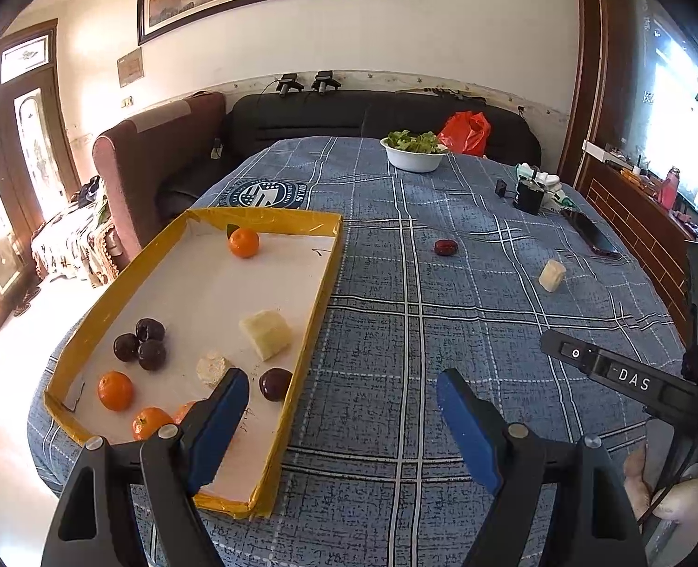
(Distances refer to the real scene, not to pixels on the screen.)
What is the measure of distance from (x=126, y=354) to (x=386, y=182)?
1.521 ft

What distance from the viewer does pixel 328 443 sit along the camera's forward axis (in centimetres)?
18.0

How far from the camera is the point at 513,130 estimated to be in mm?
1256

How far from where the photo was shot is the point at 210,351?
0.23 metres

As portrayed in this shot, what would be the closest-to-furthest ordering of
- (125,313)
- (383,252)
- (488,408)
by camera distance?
(488,408) < (125,313) < (383,252)

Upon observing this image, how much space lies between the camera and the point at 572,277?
313mm

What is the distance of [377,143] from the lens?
712 mm

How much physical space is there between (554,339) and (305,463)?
197mm

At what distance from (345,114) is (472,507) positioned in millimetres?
1637

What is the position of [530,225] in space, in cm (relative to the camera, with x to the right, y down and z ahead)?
(31.7, -10.4, 42.1)

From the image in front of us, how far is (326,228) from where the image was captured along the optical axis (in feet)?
1.15

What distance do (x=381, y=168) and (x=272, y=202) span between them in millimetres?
262

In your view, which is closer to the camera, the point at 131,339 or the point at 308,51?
the point at 131,339

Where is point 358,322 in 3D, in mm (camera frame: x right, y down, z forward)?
(9, 37, 267)

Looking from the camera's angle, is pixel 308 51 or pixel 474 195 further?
pixel 308 51

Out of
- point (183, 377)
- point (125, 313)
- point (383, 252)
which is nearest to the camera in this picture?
point (183, 377)

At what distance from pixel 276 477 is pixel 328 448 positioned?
47mm

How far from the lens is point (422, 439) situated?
0.18 metres

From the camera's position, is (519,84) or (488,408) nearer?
(488,408)

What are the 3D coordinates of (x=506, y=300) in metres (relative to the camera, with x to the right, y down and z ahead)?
(0.180, 0.018, 0.293)

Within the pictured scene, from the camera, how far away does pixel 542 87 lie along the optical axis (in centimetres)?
119.6

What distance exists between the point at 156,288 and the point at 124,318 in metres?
0.06

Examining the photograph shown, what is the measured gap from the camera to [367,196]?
18.18 inches
